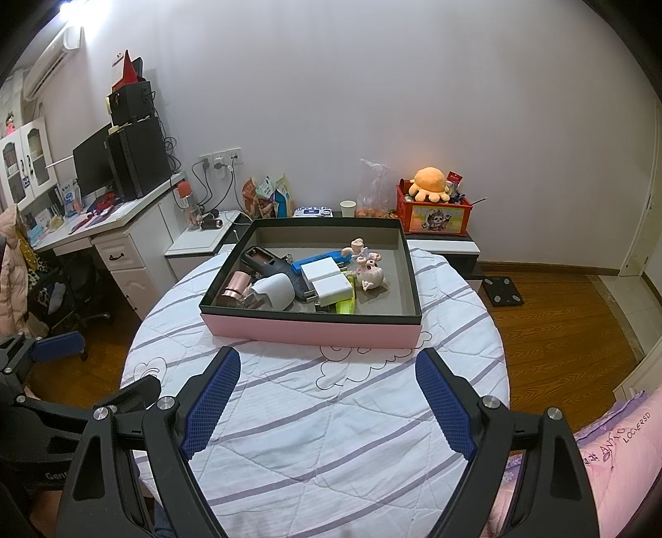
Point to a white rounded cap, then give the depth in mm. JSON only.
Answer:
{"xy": [275, 293], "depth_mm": 343}

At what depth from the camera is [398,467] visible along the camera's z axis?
7.71 inches

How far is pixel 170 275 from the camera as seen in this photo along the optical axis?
44.52 inches

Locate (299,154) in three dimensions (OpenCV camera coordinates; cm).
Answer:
(-13.0, -62.6, 111.8)

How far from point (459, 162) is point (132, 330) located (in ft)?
7.009

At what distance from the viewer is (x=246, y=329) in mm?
322

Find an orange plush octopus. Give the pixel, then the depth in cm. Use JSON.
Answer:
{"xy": [430, 182], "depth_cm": 98.4}

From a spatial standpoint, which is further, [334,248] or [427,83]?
[427,83]

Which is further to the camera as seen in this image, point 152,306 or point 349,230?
point 152,306

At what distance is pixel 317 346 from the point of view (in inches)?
12.75

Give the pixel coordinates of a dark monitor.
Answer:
[93,166]

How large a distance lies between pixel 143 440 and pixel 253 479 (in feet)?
0.655

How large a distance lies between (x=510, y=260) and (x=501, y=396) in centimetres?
159.3

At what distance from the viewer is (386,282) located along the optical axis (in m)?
0.401

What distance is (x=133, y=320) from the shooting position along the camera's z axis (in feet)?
4.411

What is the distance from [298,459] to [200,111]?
1429 millimetres

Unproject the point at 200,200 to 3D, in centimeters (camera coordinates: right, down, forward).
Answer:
(-72.0, -47.5, 128.3)

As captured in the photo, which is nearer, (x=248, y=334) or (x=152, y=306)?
(x=248, y=334)

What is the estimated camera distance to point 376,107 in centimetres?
93.7

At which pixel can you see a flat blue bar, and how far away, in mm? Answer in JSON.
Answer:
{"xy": [319, 259], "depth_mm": 415}

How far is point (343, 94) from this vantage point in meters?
0.911
